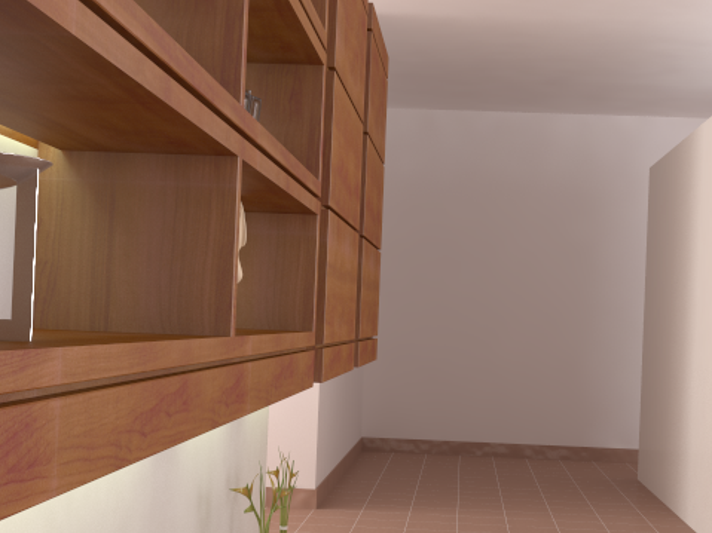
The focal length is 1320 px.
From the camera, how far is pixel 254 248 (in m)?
3.01

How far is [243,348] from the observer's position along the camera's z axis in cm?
204

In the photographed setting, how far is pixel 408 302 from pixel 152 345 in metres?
8.13

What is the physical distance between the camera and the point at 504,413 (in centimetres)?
947

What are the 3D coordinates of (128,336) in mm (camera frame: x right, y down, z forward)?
(-288, 89, 1677)

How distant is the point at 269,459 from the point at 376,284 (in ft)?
6.08

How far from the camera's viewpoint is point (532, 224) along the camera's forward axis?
31.2ft

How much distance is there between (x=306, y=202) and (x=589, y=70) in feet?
17.8

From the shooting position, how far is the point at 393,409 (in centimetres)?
953

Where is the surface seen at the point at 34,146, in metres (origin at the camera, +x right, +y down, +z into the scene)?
(-0.47, -0.18, 1.96)

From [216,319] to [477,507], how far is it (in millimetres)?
5092

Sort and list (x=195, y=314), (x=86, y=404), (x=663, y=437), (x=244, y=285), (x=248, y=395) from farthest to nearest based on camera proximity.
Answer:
(x=663, y=437)
(x=244, y=285)
(x=248, y=395)
(x=195, y=314)
(x=86, y=404)

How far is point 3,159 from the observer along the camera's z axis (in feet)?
3.96

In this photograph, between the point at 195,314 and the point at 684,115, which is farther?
the point at 684,115

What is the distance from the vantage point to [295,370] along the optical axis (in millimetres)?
2678

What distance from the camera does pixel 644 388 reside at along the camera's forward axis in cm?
821

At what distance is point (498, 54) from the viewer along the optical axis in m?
7.53

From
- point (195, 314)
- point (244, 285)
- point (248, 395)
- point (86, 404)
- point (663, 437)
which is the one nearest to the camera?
point (86, 404)

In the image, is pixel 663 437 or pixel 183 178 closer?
pixel 183 178

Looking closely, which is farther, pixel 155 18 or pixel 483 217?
pixel 483 217

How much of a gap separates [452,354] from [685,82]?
8.61 ft

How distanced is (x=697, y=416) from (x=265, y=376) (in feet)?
14.6

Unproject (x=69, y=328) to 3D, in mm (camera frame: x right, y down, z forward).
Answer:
(-423, 93, 1957)
